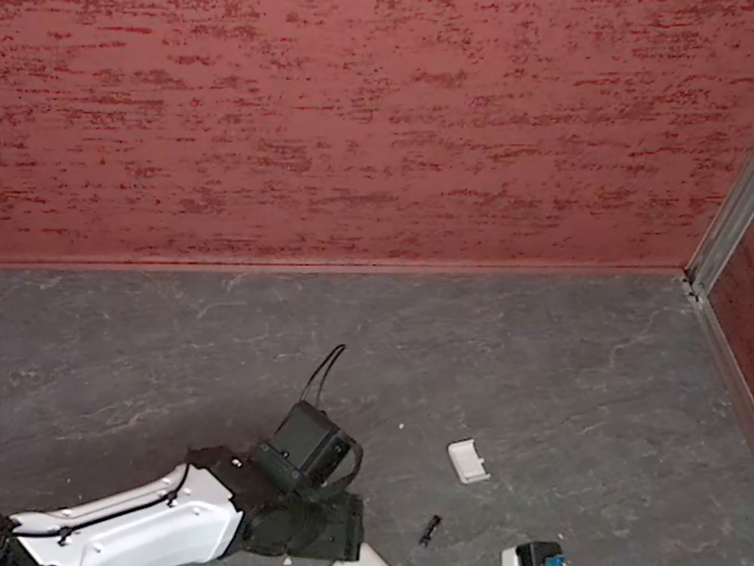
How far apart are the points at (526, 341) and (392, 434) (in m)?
0.262
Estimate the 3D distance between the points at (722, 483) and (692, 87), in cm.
50.2
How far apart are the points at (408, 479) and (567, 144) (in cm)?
50.2
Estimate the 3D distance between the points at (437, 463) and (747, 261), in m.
0.572
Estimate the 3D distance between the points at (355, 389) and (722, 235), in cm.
59.9
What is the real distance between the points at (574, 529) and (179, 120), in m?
0.714
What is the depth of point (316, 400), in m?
1.091
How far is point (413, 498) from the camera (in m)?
0.997
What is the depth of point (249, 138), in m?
1.086
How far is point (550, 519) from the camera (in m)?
0.980
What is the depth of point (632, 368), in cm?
113.1
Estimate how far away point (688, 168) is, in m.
1.136
